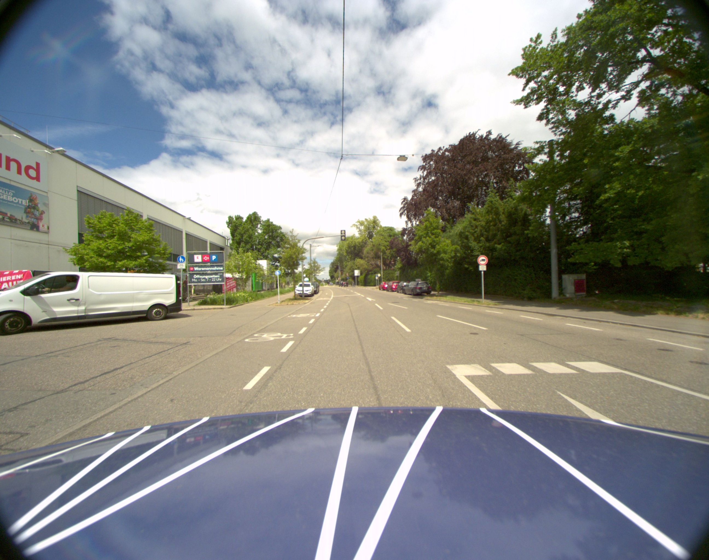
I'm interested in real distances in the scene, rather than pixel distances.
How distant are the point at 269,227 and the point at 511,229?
48950 millimetres

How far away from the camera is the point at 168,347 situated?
6.67 metres

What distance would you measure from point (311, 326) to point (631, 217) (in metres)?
18.2

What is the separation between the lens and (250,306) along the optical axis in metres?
16.9

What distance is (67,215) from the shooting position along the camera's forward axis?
1854 cm

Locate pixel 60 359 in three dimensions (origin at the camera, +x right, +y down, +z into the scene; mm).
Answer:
(-6560, 1715, 5538)

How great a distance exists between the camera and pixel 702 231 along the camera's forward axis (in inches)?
340

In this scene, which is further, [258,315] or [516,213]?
[516,213]

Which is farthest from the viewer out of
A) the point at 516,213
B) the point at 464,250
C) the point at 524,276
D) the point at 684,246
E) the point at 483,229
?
the point at 464,250

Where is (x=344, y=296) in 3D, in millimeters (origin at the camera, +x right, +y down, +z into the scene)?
(-1284, 1477, 27284)

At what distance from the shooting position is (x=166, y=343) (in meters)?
7.07

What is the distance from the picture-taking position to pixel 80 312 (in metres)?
8.37

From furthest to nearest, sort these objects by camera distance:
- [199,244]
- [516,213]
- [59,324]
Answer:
[199,244]
[516,213]
[59,324]

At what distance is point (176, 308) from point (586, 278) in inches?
839

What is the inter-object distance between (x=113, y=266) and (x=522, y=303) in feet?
83.5

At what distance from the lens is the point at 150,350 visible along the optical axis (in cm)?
637

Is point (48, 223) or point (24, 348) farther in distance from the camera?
point (48, 223)

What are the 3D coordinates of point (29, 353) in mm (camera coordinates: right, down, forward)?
(-7910, 1704, 6037)

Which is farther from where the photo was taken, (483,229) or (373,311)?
(483,229)

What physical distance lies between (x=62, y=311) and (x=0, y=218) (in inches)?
547

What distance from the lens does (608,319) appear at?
911 cm

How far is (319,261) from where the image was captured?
45.9 m

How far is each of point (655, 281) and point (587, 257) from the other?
25.4 ft
